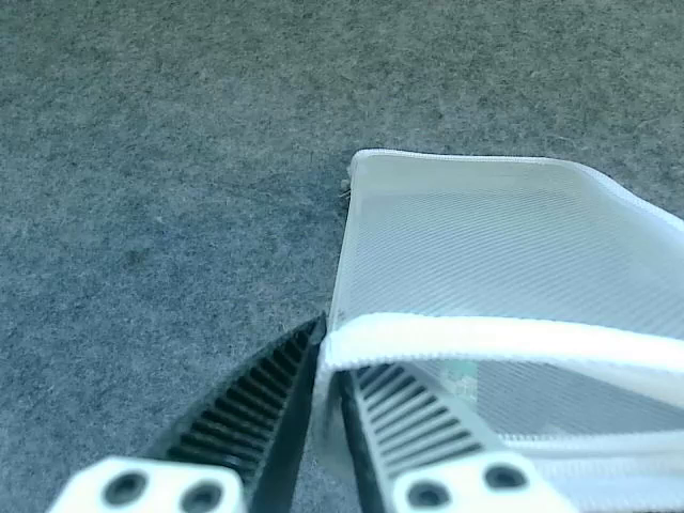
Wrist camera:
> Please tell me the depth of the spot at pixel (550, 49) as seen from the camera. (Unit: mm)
306
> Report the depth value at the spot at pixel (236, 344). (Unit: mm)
263
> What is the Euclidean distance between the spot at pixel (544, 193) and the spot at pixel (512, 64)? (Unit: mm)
101
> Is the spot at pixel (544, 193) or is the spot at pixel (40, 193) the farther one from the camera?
spot at pixel (40, 193)
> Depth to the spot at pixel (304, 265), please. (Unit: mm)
274
